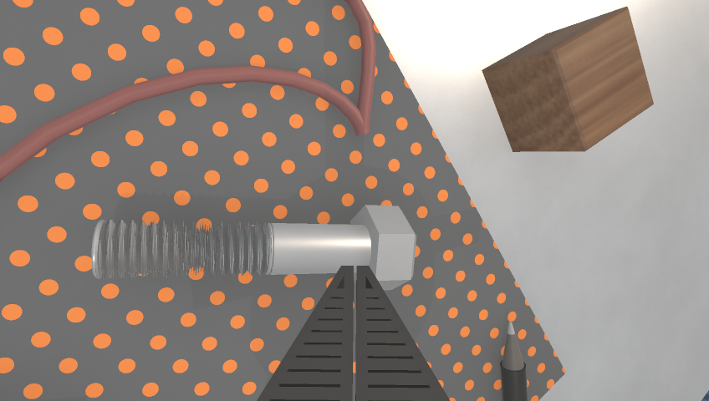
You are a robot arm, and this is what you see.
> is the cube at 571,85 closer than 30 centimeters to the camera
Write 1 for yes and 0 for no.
1
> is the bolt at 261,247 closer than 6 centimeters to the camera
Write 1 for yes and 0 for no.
0
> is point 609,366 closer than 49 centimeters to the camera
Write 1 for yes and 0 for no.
1
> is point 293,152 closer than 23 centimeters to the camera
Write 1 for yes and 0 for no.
1
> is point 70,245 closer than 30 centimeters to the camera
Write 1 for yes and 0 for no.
1
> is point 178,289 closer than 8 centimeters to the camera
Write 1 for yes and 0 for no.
0
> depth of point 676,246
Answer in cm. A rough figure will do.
Depth: 27 centimeters.
